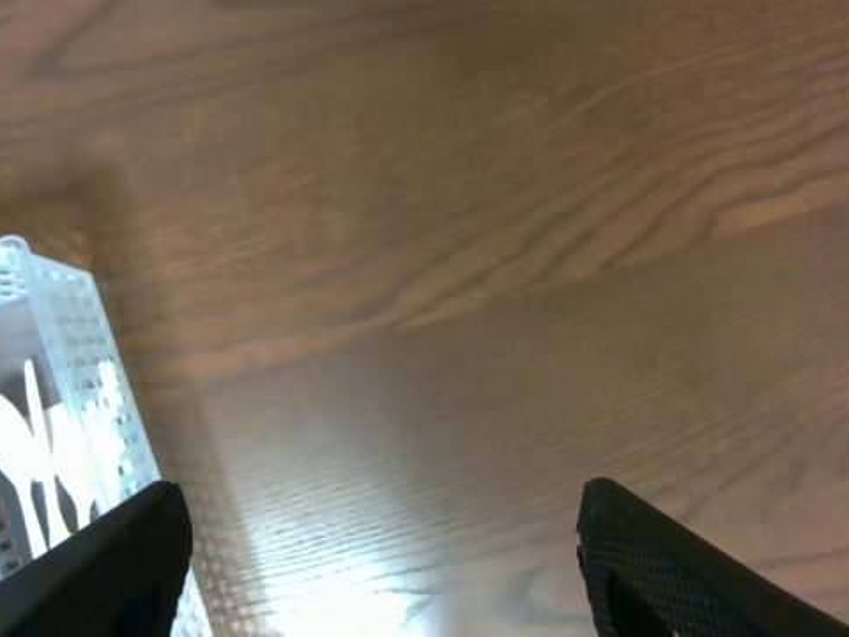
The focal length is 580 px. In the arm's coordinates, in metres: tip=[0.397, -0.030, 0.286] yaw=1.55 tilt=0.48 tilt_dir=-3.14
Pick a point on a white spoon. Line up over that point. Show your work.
White spoon: pixel (11, 443)
Spot straight below the gripper: (381, 388)
Offset right in the image ~ -0.245 m
Offset up in the image ~ -0.036 m
Image right, in the arm's axes = (cos(yaw), sin(yaw)) = (cos(1.55), sin(1.55)) = (0.021, 1.000)
Image up, in the arm's axes = (-sin(yaw), cos(yaw)) = (-1.000, 0.021)
Move = offset right * image right + offset up * image up = -0.245 * (0.021, 1.000) + (-0.036) * (-1.000, 0.021) = (0.031, -0.246) m
Goal = tip + move = (0.397, -0.030) + (0.031, -0.246) = (0.428, -0.276) m
Distance to move = sqrt(0.031**2 + (-0.246)**2) = 0.248 m
Lined up before moving (within 0.02 m)? 0.248 >= 0.02, so no
